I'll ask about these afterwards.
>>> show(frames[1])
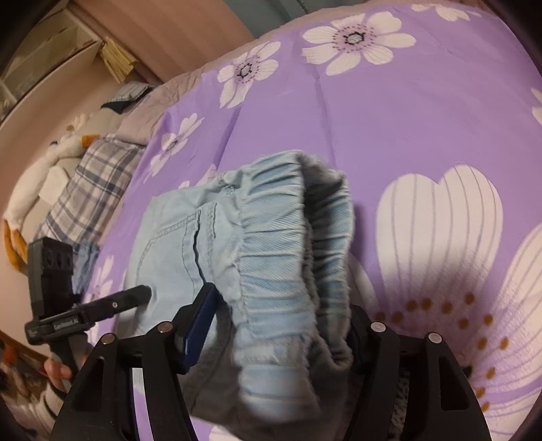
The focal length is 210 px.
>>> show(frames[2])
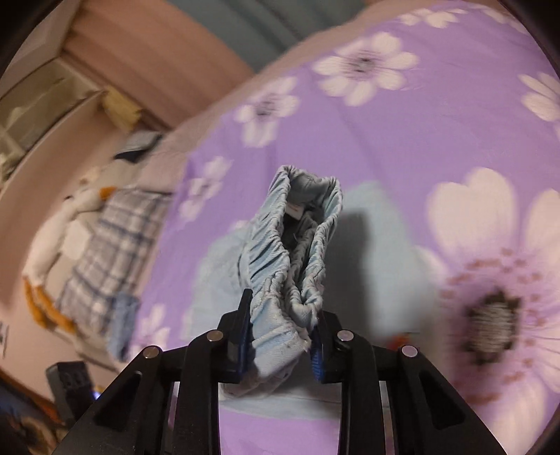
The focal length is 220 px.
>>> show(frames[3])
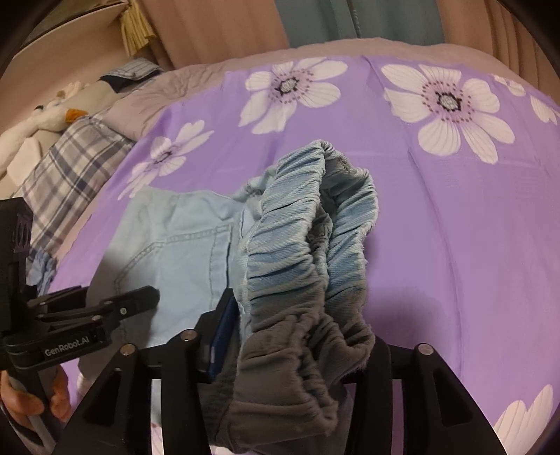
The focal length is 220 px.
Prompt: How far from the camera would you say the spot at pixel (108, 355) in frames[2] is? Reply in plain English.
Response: The spot at pixel (108, 355) in frames[2] has a depth from the camera of 19.6 inches.

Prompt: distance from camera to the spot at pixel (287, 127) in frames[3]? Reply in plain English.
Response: Along the camera's viewing axis, the spot at pixel (287, 127) in frames[3] is 11.6 inches out.

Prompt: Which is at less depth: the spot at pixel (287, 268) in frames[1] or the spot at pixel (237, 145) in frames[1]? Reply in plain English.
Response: Between the spot at pixel (237, 145) in frames[1] and the spot at pixel (287, 268) in frames[1], the nearer to the camera turns out to be the spot at pixel (287, 268) in frames[1].

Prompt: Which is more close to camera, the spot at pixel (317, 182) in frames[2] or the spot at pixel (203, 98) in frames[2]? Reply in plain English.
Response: Comparing the spot at pixel (317, 182) in frames[2] with the spot at pixel (203, 98) in frames[2], the nearer to the camera is the spot at pixel (317, 182) in frames[2].

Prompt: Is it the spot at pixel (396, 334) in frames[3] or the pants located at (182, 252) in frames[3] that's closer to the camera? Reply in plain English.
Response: The nearer to the camera, of the spot at pixel (396, 334) in frames[3] and the pants located at (182, 252) in frames[3], is the spot at pixel (396, 334) in frames[3].

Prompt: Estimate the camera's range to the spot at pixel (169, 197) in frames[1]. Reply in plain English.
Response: The distance between the lens and the spot at pixel (169, 197) in frames[1] is 7.2 inches.

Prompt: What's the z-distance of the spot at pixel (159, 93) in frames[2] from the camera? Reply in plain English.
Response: The camera is separated from the spot at pixel (159, 93) in frames[2] by 44.4 inches.

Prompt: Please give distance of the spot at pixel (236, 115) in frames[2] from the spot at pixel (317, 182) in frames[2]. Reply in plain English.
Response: A string stretched from the spot at pixel (236, 115) in frames[2] to the spot at pixel (317, 182) in frames[2] would measure 23.1 inches.

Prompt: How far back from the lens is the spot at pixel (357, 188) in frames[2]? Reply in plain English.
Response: The spot at pixel (357, 188) in frames[2] appears at a camera distance of 8.7 inches.

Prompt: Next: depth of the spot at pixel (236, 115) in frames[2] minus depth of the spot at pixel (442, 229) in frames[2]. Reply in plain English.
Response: From the viewpoint, the spot at pixel (236, 115) in frames[2] is farther than the spot at pixel (442, 229) in frames[2] by approximately 17.7 inches.

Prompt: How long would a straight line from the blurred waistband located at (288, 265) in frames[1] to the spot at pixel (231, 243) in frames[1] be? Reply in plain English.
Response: Between the blurred waistband located at (288, 265) in frames[1] and the spot at pixel (231, 243) in frames[1], the distance is 1.8 inches.

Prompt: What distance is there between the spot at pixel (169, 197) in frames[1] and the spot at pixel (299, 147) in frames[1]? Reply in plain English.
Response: distance from the spot at pixel (169, 197) in frames[1] to the spot at pixel (299, 147) in frames[1] is roughly 5.3 inches

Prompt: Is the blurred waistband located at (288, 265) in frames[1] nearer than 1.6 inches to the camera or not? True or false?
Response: False.

